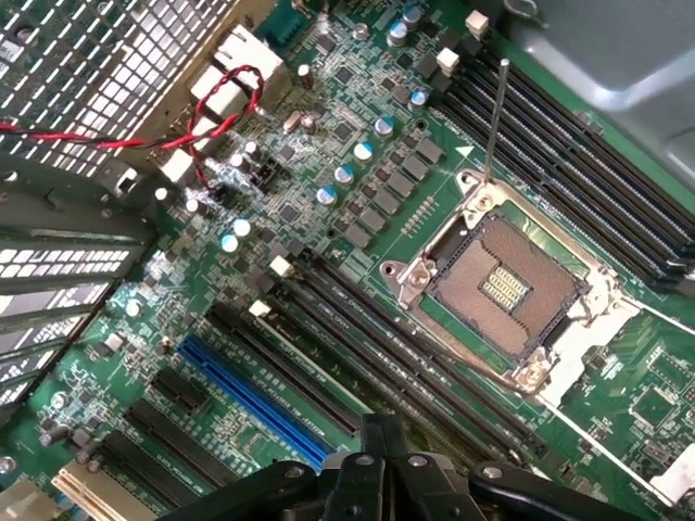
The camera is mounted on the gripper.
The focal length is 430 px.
How far off is the point at (674, 363) from whoever took this picture? Use mm. Roughly is fine.
Answer: 202 mm
what depth is the point at (426, 466) at
Use mm. Roughly is fine.
Answer: 104 mm
i need the depth for the point at (211, 152)
Use mm. Roughly is fine.
Answer: 199 mm
